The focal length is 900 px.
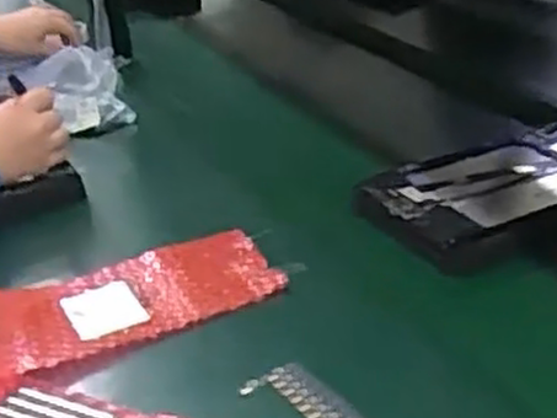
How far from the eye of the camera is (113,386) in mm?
599

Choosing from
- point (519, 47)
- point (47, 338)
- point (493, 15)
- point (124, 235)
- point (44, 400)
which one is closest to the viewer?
point (44, 400)

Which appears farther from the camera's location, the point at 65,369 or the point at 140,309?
the point at 140,309

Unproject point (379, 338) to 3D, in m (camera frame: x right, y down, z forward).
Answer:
(0.070, 0.090, 0.615)

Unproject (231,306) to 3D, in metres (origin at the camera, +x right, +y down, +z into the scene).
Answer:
(-0.034, 0.073, 0.670)

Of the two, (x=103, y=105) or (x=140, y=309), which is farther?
(x=103, y=105)

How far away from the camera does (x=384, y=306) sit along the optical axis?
649mm

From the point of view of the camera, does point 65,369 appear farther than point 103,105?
No

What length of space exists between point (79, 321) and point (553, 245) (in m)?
0.365

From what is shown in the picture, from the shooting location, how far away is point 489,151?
0.824 m

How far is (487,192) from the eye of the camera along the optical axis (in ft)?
2.445

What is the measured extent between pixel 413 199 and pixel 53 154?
1.140ft

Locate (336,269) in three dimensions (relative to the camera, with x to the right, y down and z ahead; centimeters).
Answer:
(4.6, 4.8, 70.0)

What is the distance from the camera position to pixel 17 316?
675 millimetres

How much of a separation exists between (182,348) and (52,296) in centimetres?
13.4

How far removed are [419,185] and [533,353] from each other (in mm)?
238

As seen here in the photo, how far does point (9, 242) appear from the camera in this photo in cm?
81.8

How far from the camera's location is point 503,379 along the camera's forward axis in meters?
0.550

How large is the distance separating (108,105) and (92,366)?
46.5 centimetres

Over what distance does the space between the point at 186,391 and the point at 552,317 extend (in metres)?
0.253

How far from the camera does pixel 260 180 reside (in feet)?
3.016

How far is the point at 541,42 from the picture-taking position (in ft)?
3.978

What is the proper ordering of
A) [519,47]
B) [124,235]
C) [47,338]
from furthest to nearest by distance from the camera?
[519,47]
[124,235]
[47,338]
